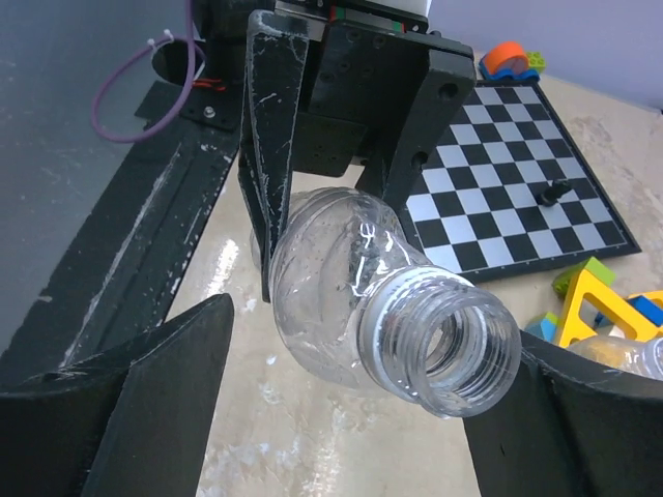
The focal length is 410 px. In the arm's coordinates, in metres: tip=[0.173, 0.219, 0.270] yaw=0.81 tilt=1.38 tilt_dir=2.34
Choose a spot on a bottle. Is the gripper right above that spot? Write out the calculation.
Bottle: at (371, 318)
Going straight down, the gripper lands at: (335, 303)
Offset right in the picture ≈ -0.002 m
Offset up in the picture ≈ -0.025 m
Picture right, in the arm's axes = (cos(yaw), sin(yaw)) = (cos(0.81), sin(0.81)) = (0.689, 0.724)
Picture up, in the arm's axes = (-sin(yaw), cos(yaw)) = (-0.724, 0.689)
Move = offset right * picture right + offset up * picture up = -0.002 * (0.689, 0.724) + (-0.025) * (-0.724, 0.689) = (0.017, -0.019) m
New position = tip + move = (0.173, 0.219) + (0.017, -0.019) = (0.190, 0.200) m
Length of the move = sqrt(0.017^2 + (-0.019)^2) = 0.025 m
Lined up (within 0.02 m)? 0.025 >= 0.02, so no
